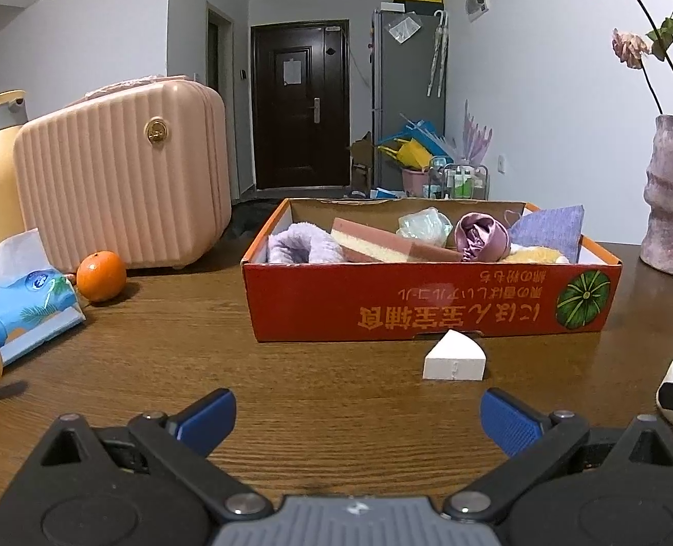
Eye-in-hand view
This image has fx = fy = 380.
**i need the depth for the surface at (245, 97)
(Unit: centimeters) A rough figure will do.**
424 cm

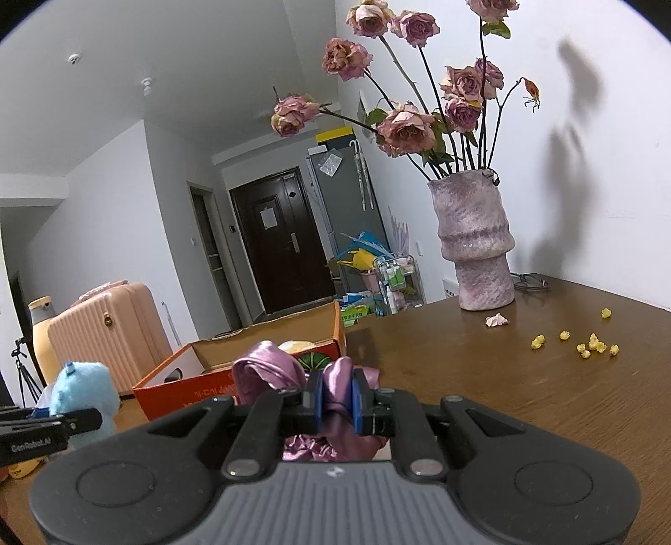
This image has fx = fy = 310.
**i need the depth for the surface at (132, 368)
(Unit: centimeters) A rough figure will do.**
55 cm

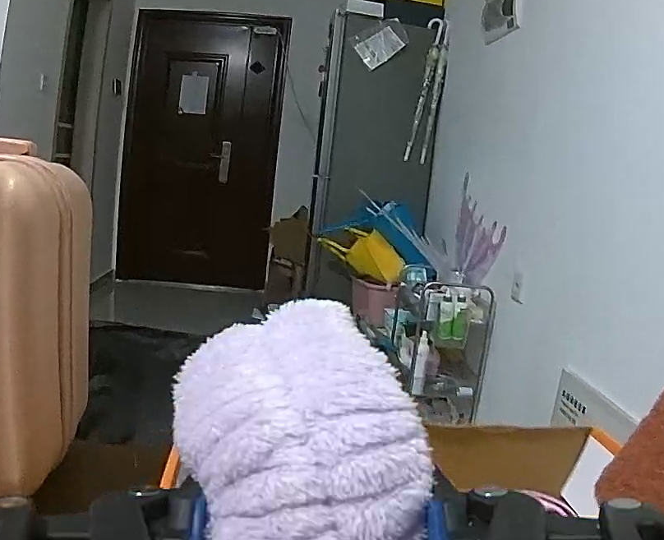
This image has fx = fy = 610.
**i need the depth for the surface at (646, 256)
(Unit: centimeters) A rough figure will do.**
117 cm

